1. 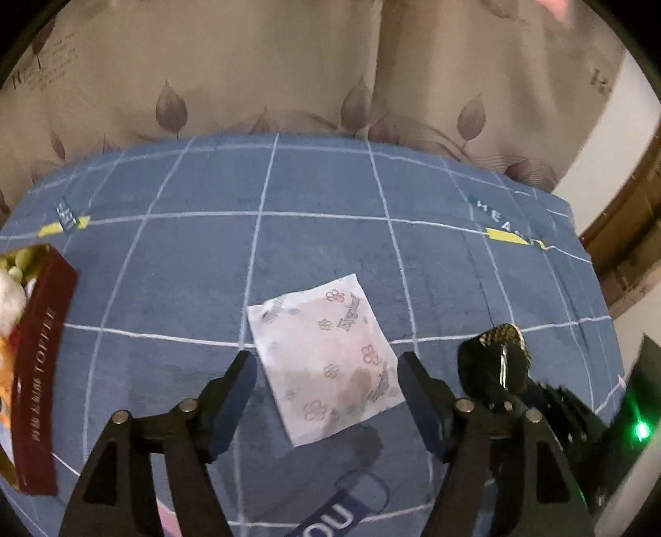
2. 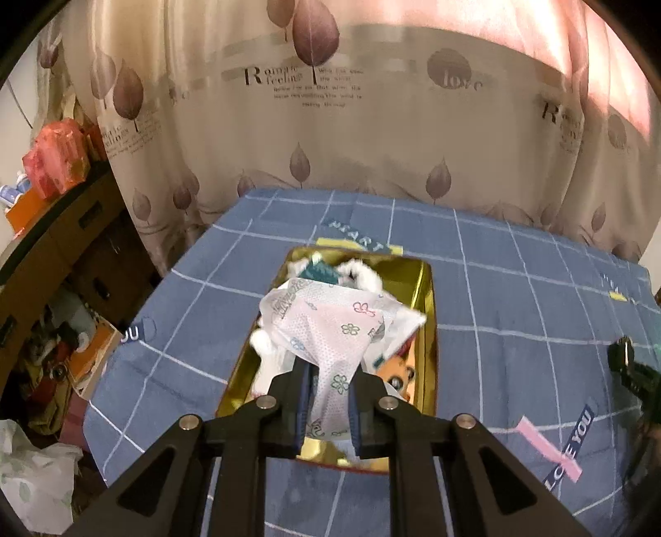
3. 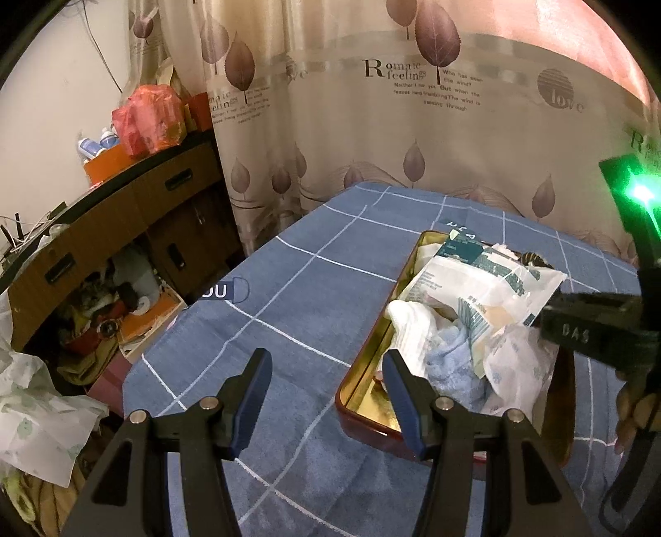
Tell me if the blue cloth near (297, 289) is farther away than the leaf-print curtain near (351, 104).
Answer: No.
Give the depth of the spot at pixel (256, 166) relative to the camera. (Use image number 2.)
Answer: ~50 cm.
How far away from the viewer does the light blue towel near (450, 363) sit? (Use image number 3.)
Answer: ~14 cm.
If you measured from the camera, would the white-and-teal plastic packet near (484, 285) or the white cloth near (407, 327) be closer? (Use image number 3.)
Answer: The white-and-teal plastic packet.
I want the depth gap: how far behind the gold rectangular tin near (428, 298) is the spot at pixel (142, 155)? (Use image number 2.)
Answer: ~16 cm.
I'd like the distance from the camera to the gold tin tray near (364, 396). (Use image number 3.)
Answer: ~18 cm.
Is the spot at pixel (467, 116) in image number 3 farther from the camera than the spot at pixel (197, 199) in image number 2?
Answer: No.
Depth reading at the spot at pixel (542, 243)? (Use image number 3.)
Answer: ~31 cm.
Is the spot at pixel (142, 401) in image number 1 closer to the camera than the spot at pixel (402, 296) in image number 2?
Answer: Yes.
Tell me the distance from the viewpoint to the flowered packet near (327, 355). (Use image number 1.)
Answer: ~16 cm.
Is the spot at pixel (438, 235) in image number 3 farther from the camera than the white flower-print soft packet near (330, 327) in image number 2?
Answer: Yes.
